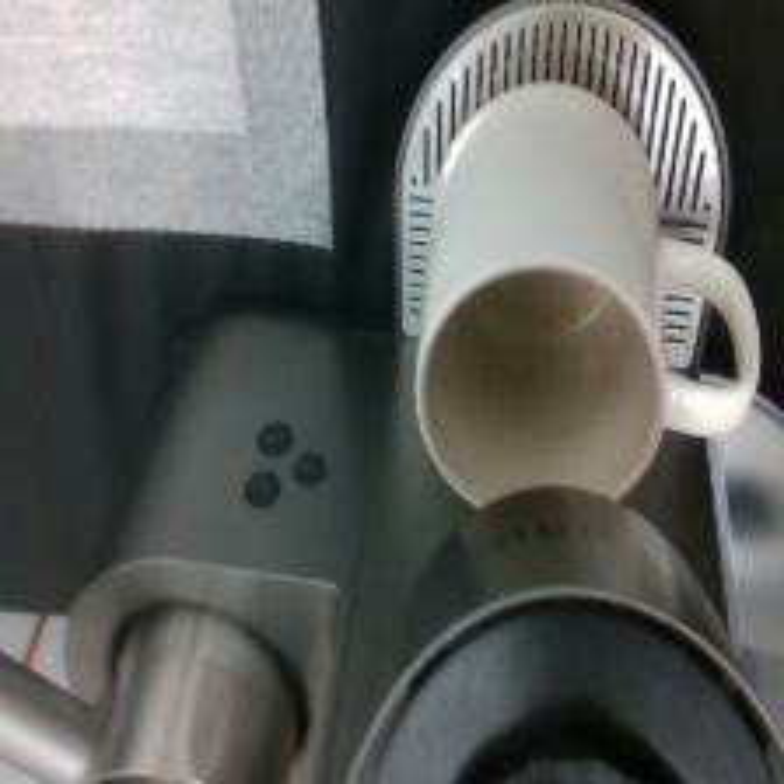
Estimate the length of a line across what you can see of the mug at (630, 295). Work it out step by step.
Physical size ≈ 13.4 cm
Opposite edges: (428, 295), (747, 295)
Apparent size = 747 - 428 = 319 px
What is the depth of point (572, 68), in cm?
35.9
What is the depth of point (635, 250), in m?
0.318
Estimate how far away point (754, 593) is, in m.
0.463
